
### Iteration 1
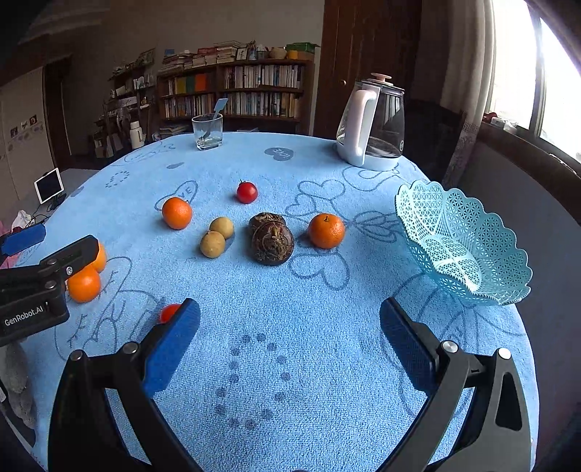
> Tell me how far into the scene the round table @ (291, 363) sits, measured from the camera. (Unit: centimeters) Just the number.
14.4
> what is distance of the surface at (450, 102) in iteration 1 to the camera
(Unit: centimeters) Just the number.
78.7

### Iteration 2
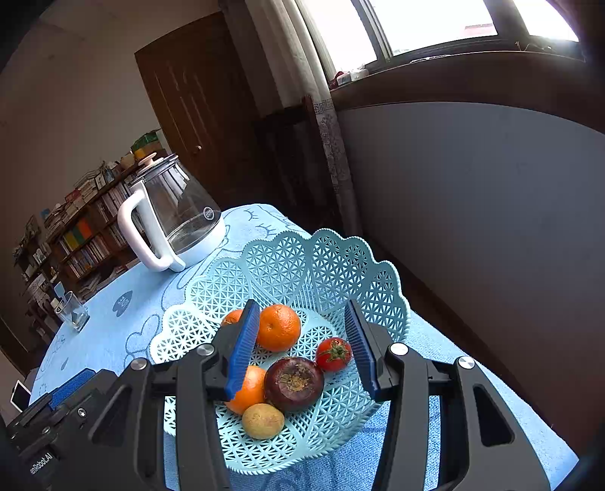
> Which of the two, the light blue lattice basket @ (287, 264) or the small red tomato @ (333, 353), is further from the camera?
light blue lattice basket
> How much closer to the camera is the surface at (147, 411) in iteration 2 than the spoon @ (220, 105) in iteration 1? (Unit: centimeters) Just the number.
34.1
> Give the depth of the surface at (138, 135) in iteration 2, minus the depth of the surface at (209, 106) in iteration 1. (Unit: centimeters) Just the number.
-40.4
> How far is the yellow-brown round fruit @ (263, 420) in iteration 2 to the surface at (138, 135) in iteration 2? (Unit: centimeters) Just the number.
208.9
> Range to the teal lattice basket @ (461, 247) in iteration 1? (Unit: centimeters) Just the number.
24.9
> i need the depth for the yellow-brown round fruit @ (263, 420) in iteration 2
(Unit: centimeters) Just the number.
11.0
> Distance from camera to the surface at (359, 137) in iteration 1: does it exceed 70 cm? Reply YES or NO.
NO.
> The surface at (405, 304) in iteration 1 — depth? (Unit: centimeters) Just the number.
18.6
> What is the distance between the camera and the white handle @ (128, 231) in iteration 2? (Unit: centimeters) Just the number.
27.3
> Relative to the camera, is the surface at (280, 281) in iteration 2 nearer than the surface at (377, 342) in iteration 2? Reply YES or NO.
NO.
